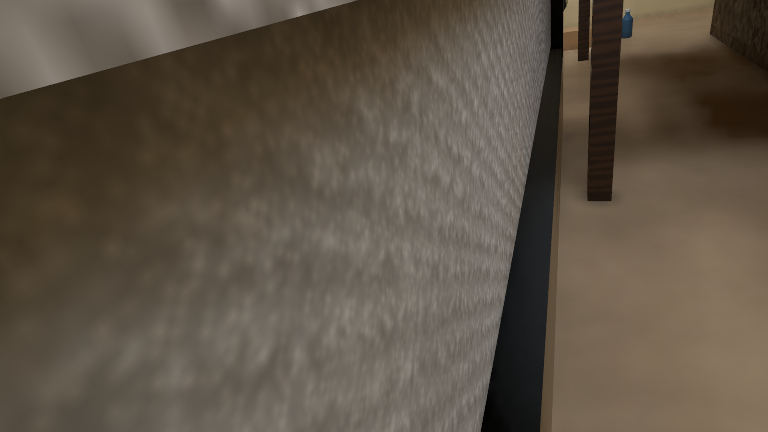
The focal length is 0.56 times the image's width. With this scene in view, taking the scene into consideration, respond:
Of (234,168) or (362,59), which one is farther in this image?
(362,59)

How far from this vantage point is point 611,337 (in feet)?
2.61

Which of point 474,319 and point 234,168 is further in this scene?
point 474,319

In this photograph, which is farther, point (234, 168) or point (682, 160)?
point (682, 160)

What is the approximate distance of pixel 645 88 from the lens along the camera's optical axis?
6.476ft

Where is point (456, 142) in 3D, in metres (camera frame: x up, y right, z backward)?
(0.042, 0.041, -0.247)

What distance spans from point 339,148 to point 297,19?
0.112ft

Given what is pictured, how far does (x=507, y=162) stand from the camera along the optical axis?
17.96 inches

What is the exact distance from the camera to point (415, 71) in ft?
0.59

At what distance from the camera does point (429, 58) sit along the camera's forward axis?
19.8 cm

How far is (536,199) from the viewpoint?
64.6cm

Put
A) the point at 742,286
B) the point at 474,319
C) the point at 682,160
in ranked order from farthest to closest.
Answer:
the point at 682,160 > the point at 742,286 > the point at 474,319

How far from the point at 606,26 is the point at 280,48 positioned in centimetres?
112.5

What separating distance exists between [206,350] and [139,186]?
0.03 metres

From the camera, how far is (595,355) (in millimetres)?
769

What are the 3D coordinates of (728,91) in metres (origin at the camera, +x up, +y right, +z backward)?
(0.501, 1.385, -1.747)

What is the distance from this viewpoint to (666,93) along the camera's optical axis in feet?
6.12

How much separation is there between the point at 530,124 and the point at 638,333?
43.2 cm

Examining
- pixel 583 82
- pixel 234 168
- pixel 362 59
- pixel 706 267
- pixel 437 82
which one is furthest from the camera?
pixel 583 82

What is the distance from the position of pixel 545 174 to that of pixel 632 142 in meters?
1.01

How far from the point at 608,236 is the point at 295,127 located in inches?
44.12

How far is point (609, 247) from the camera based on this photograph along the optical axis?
1025 mm

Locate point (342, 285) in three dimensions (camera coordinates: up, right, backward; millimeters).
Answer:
(-20, -12, -123)
